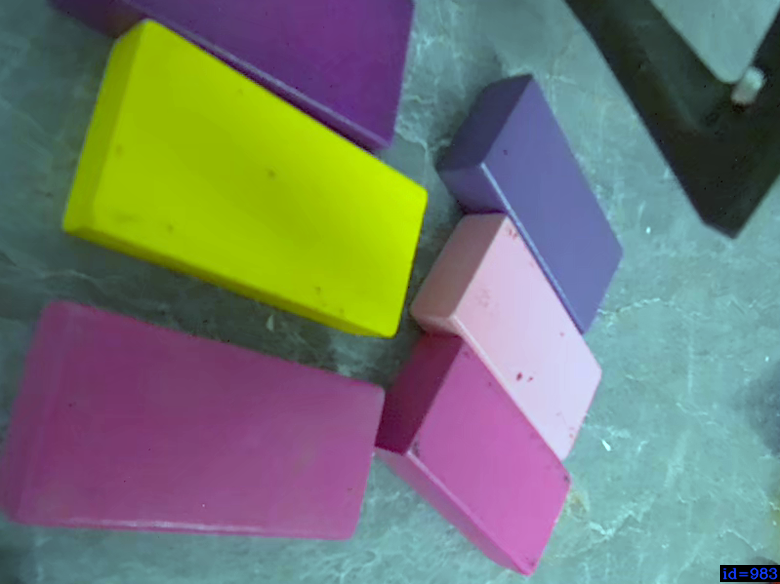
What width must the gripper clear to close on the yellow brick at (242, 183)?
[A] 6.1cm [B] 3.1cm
[B]
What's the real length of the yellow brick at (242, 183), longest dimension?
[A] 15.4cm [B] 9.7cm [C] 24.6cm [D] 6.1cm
[D]
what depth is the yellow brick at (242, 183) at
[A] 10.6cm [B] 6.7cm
[A]
